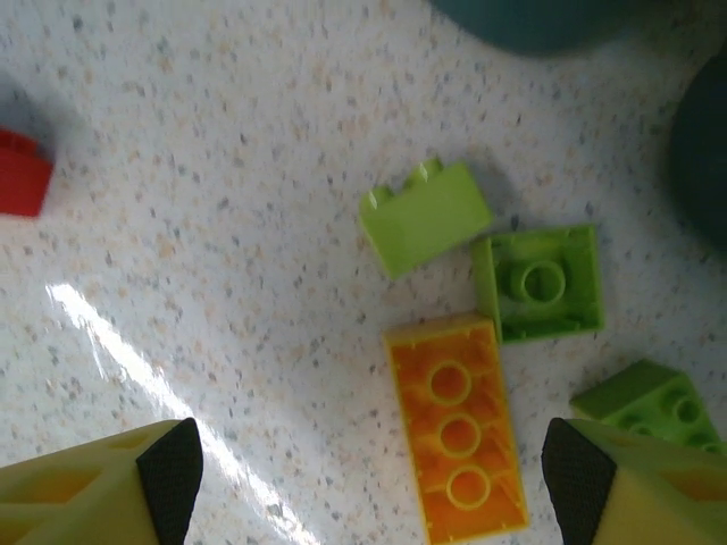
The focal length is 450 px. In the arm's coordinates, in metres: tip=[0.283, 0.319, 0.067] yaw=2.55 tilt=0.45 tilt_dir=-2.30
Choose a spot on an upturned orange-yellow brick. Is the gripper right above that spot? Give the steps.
Upturned orange-yellow brick: pixel (460, 426)
Going straight down, the gripper lands at: (359, 378)
Gap right in the image ≈ 0.028 m
Gap up in the image ≈ -0.010 m
Image right, in the arm's axes = (cos(yaw), sin(yaw)) = (cos(2.55), sin(2.55)) = (-0.830, 0.558)
Image up, in the arm's axes = (-sin(yaw), cos(yaw)) = (-0.558, -0.830)
Move = gap right × image right + gap up × image up = 0.028 × (-0.830, 0.558) + (-0.010) × (-0.558, -0.830) = (-0.018, 0.024) m
Target = tip + move = (0.283, 0.319) + (-0.018, 0.024) = (0.265, 0.343) m
Distance to move = √((-0.018)² + 0.024²) = 0.030 m
Lined up (within 0.02 m)? 0.030 ≥ 0.02, so no
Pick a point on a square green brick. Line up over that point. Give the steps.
Square green brick: pixel (536, 285)
Going straight down, the gripper lands at: (359, 378)
Gap right in the image ≈ 0.051 m
Gap up in the image ≈ 0.031 m
Image right, in the arm's axes = (cos(yaw), sin(yaw)) = (cos(2.55), sin(2.55)) = (-0.830, 0.558)
Image up, in the arm's axes = (-sin(yaw), cos(yaw)) = (-0.558, -0.830)
Move = gap right × image right + gap up × image up = 0.051 × (-0.830, 0.558) + 0.031 × (-0.558, -0.830) = (-0.060, 0.003) m
Target = tip + move = (0.283, 0.319) + (-0.060, 0.003) = (0.223, 0.322) m
Distance to move = √((-0.060)² + 0.003²) = 0.060 m
Lined up to begin with (within 0.02 m)? 0.060 ≥ 0.02, so no
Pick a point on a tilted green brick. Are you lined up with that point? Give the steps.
Tilted green brick: pixel (426, 217)
Going straight down, the gripper lands at: (359, 378)
Gap right in the image ≈ 0.016 m
Gap up in the image ≈ 0.050 m
Image right, in the arm's axes = (cos(yaw), sin(yaw)) = (cos(2.55), sin(2.55)) = (-0.830, 0.558)
Image up, in the arm's axes = (-sin(yaw), cos(yaw)) = (-0.558, -0.830)
Move = gap right × image right + gap up × image up = 0.016 × (-0.830, 0.558) + 0.050 × (-0.558, -0.830) = (-0.041, -0.033) m
Target = tip + move = (0.283, 0.319) + (-0.041, -0.033) = (0.242, 0.286) m
Distance to move = √((-0.041)² + (-0.033)²) = 0.053 m
Lined up (within 0.02 m)? 0.053 ≥ 0.02, so no
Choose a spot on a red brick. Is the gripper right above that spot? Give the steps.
Red brick: pixel (21, 173)
Going straight down, the gripper lands at: (359, 378)
Gap right in the image ≈ -0.100 m
Gap up in the image ≈ 0.066 m
Image right, in the arm's axes = (cos(yaw), sin(yaw)) = (cos(2.55), sin(2.55)) = (-0.830, 0.558)
Image up, in the arm's axes = (-sin(yaw), cos(yaw)) = (-0.558, -0.830)
Move = gap right × image right + gap up × image up = -0.100 × (-0.830, 0.558) + 0.066 × (-0.558, -0.830) = (0.046, -0.111) m
Target = tip + move = (0.283, 0.319) + (0.046, -0.111) = (0.329, 0.208) m
Distance to move = √(0.046² + (-0.111)²) = 0.120 m
Lined up (within 0.02 m)? 0.120 ≥ 0.02, so no
